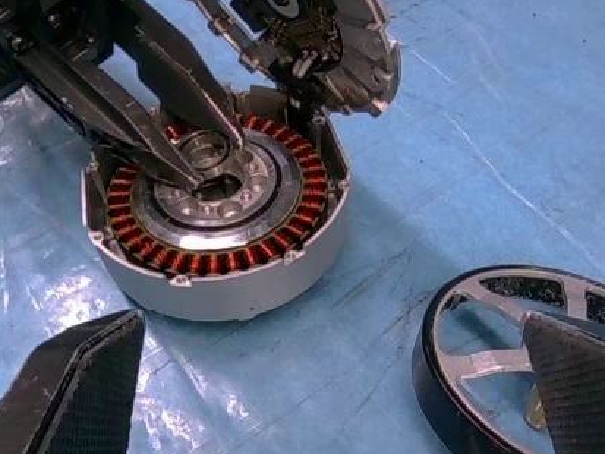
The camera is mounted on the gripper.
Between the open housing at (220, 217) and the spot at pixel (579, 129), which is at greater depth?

The spot at pixel (579, 129)

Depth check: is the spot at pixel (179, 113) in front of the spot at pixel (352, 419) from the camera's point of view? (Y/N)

N

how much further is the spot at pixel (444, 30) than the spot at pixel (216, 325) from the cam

0.103 m

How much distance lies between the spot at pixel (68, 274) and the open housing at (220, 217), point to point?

0.067 m

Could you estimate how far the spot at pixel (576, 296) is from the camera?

0.185 m

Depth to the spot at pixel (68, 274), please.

0.210 m

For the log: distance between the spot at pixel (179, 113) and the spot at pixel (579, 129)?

0.165 m

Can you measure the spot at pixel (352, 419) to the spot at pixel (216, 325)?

0.056 m

